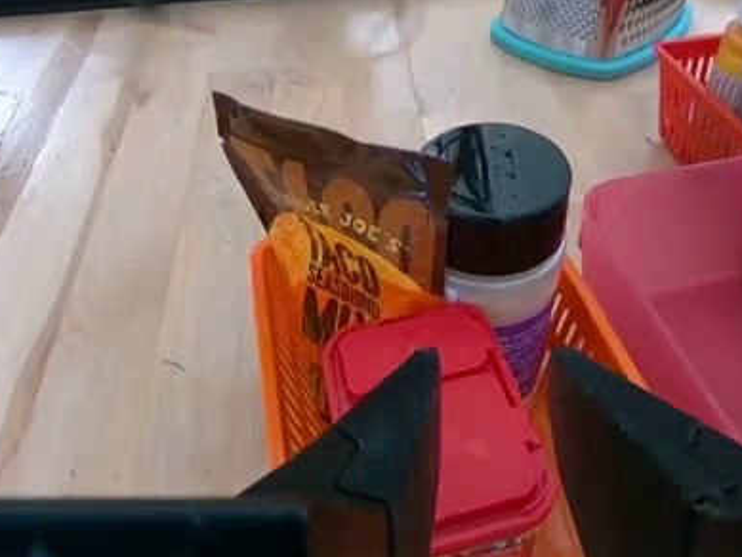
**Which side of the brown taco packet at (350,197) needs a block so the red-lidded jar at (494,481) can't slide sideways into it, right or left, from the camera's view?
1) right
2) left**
1

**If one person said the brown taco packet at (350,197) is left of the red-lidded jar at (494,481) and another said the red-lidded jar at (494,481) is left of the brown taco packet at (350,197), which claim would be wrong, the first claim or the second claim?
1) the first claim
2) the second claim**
2

